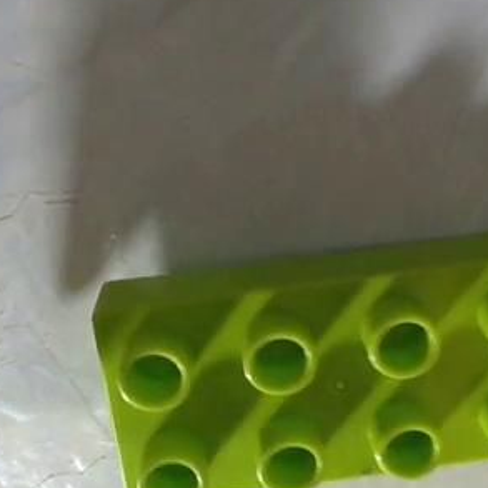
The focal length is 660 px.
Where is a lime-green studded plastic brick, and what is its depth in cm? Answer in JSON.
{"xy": [282, 377], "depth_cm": 8.6}
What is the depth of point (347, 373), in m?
0.09
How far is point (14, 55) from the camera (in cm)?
9.0
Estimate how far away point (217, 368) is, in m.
0.09
